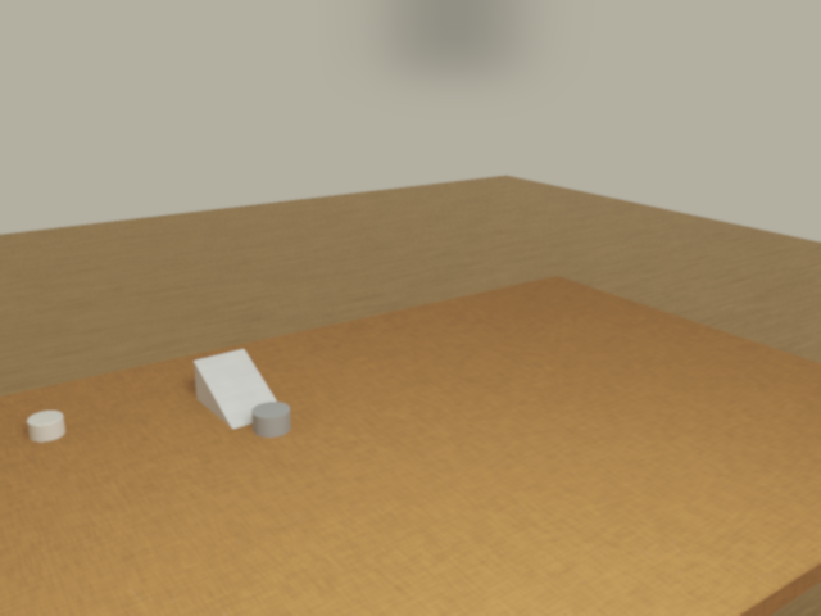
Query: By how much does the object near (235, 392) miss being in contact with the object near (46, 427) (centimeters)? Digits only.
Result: 17.9
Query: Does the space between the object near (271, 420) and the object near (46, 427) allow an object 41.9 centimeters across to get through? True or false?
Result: False
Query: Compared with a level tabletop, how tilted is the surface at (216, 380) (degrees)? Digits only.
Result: 27
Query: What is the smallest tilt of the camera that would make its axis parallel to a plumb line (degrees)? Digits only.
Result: 71
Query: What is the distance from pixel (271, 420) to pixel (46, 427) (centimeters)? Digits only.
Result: 28.3
